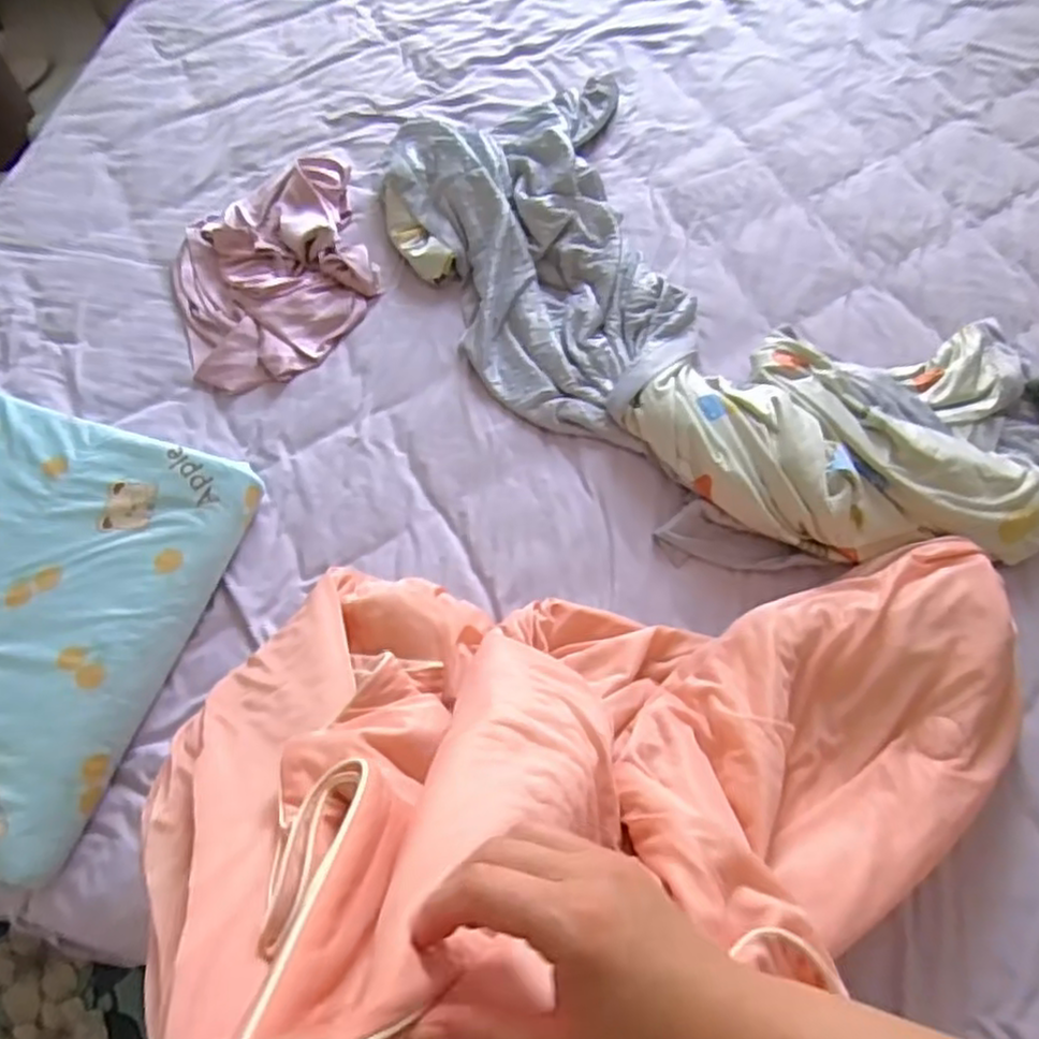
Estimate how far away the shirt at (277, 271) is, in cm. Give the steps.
Endpoints: (250, 194), (299, 374)
Physical size ~ 26.8 cm
Apparent size = sqrt((299 - 250)**2 + (374 - 194)**2) = 187 px
Focal length ~ 760 px
Distance = focal length * physical size / apparent size = 760 * 26.8 / 187 = 108.9 cm
